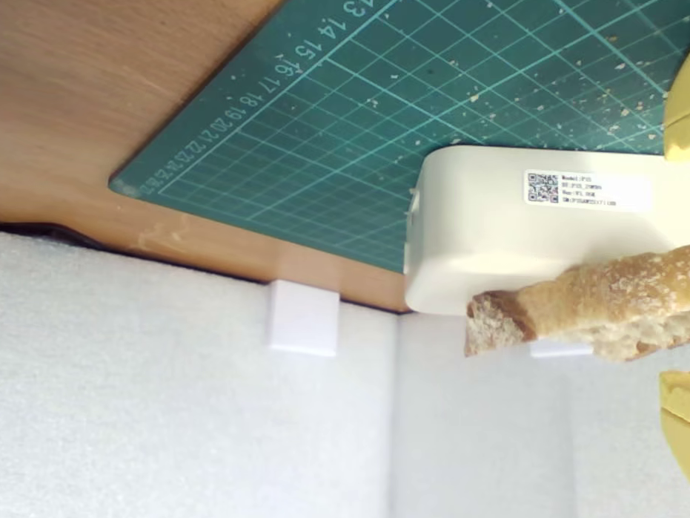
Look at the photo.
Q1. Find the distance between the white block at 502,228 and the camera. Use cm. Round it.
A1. I'd estimate 25 cm.

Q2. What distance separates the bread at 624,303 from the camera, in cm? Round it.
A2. 21 cm from the camera.

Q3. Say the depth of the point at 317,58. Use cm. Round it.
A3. Estimated at 21 cm.

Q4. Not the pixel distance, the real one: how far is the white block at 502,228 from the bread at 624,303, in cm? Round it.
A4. Just about 6 cm.

